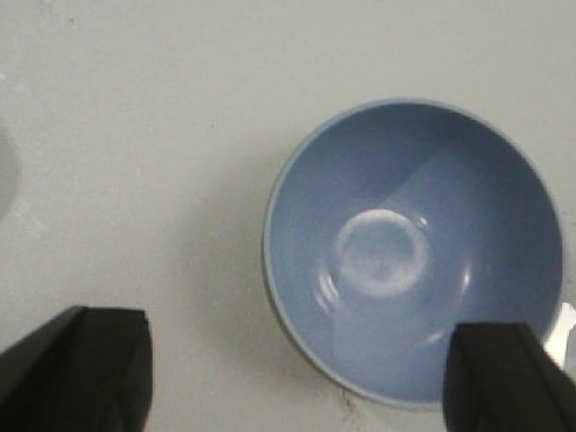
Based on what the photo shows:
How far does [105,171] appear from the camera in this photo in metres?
0.36

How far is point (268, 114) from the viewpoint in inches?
14.43

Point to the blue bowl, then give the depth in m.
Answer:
[413, 251], 0.353 m

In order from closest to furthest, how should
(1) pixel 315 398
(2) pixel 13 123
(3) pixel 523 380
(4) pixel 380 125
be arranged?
(3) pixel 523 380 → (4) pixel 380 125 → (1) pixel 315 398 → (2) pixel 13 123

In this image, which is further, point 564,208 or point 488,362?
point 564,208

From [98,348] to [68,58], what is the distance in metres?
0.30

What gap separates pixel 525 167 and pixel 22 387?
259mm

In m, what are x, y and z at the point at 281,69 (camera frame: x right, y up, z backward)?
(-0.004, 0.081, -0.372)

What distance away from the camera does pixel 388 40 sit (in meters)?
0.38

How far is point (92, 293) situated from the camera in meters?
0.34

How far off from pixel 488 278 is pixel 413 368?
0.194 feet

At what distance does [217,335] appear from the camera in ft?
1.12

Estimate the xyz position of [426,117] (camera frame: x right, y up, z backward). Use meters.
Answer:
(0.064, 0.045, -0.306)

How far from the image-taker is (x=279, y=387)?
33.7 centimetres

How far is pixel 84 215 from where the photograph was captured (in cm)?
35.0

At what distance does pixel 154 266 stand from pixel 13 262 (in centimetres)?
6.9

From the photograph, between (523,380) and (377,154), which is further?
(377,154)

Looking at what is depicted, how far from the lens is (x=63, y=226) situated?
348 mm
